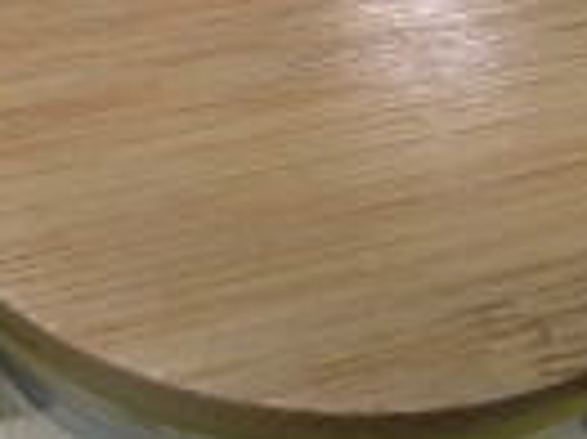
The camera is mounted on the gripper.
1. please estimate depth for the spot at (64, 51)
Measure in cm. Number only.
7
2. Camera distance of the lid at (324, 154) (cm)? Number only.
7
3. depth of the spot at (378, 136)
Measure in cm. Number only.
7
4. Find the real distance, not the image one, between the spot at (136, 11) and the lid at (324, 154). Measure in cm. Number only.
2
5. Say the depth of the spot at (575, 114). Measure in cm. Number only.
7
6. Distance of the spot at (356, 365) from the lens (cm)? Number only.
5
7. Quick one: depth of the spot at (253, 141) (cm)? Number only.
7
